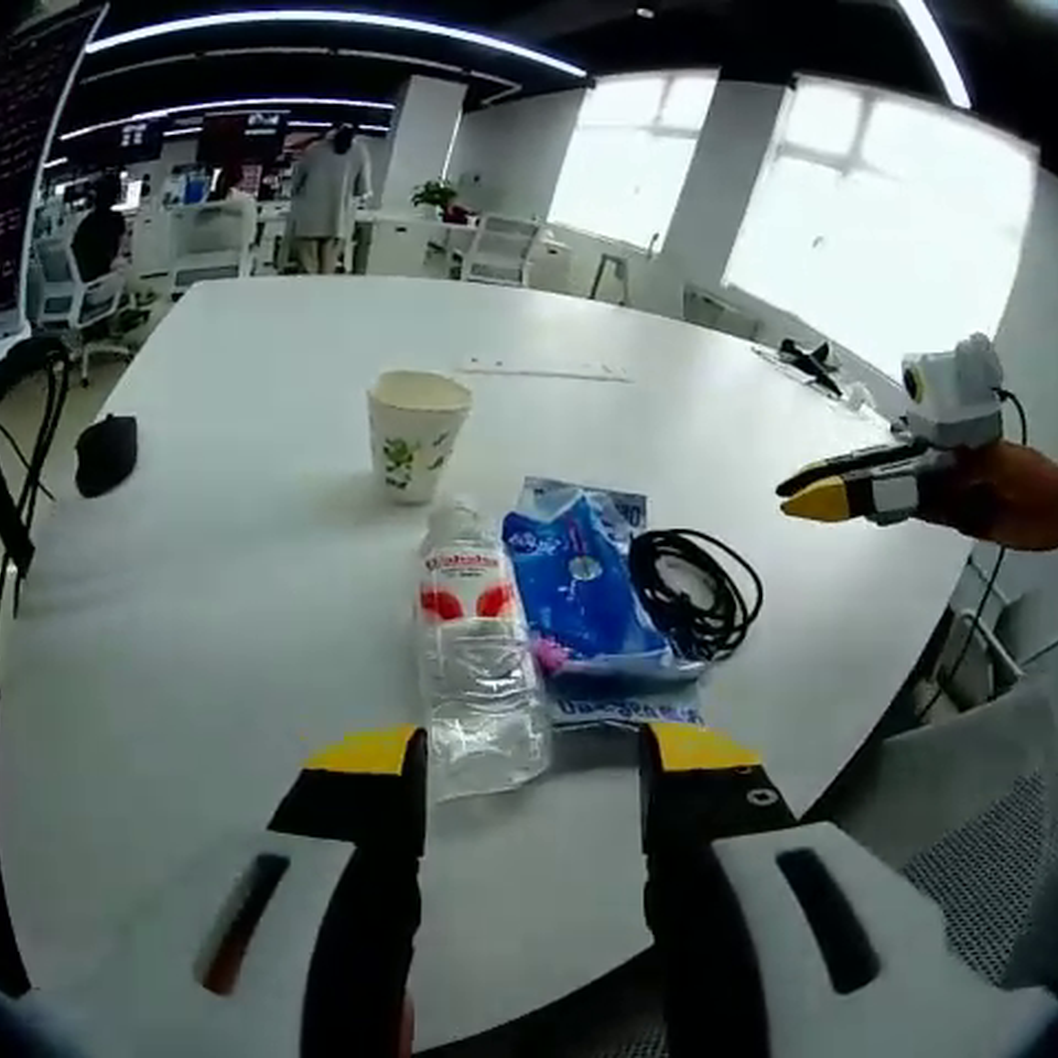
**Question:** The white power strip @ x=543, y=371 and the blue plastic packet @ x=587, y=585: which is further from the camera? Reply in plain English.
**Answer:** Comparing the white power strip @ x=543, y=371 with the blue plastic packet @ x=587, y=585, the object at greater depth is the white power strip.

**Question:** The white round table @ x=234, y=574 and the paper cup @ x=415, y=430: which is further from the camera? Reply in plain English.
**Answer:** Comparing the white round table @ x=234, y=574 with the paper cup @ x=415, y=430, the object at greater depth is the paper cup.

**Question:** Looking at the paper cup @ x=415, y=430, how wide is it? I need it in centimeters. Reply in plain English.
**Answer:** In reality, the paper cup @ x=415, y=430 is 6.0 cm wide.

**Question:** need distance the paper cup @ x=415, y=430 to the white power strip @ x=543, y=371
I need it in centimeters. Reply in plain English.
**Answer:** The paper cup @ x=415, y=430 and the white power strip @ x=543, y=371 sit about 38.2 cm from each other.

